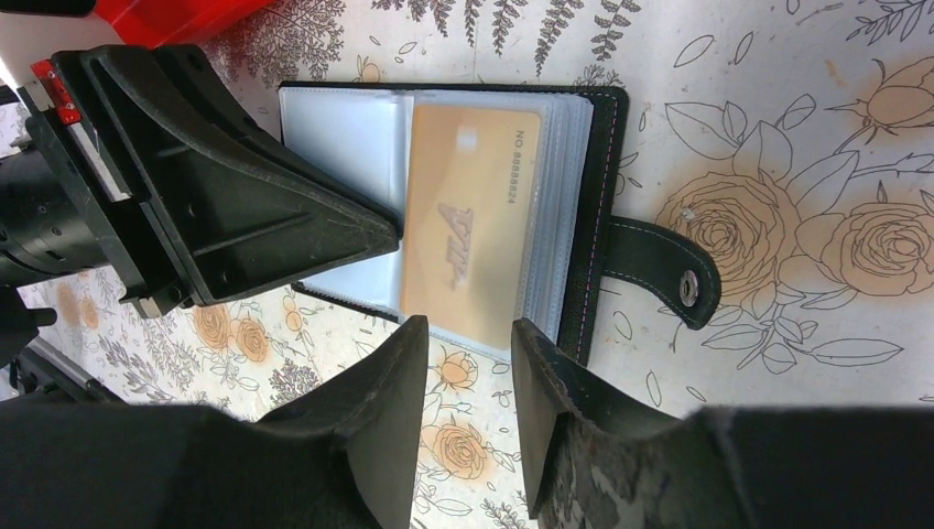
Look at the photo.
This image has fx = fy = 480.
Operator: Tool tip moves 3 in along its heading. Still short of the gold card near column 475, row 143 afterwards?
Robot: No
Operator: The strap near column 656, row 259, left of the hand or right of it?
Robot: right
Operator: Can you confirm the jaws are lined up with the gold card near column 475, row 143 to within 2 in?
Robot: Yes
